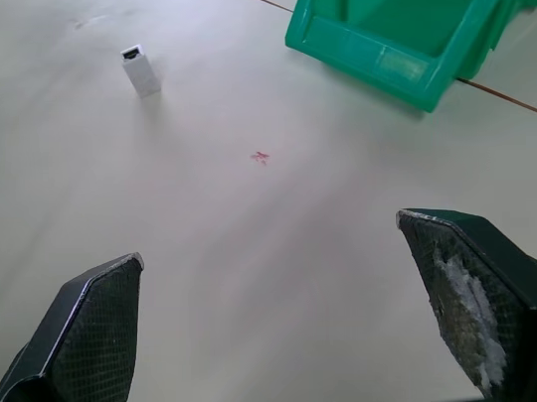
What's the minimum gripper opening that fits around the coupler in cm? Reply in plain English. Measured across, the coupler comes to 2.0 centimetres.
